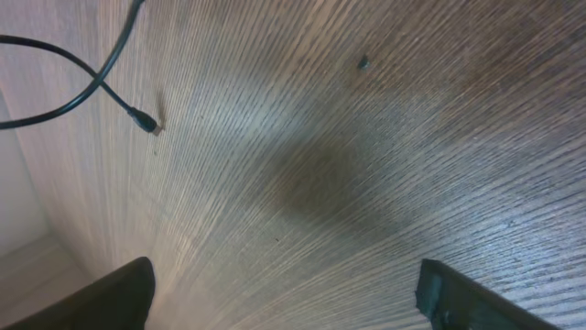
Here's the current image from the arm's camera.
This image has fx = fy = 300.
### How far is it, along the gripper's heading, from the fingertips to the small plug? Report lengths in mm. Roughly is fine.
Roughly 148 millimeters

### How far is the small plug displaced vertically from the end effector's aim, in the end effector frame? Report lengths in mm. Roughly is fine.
6 millimeters up

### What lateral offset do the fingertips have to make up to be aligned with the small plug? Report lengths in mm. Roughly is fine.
113 millimeters left

